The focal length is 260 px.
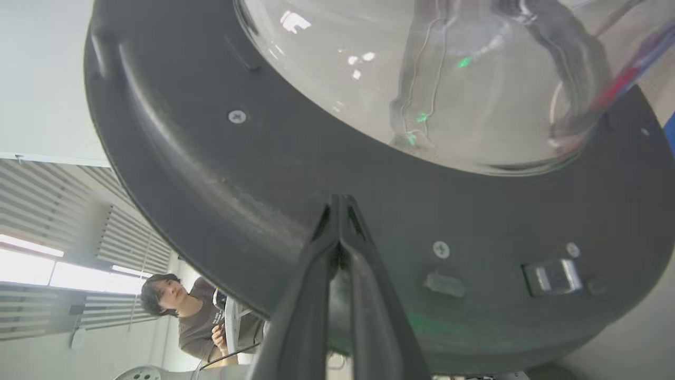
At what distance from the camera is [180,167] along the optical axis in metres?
0.131

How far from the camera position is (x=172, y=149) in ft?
0.431

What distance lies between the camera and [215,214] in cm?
12.6
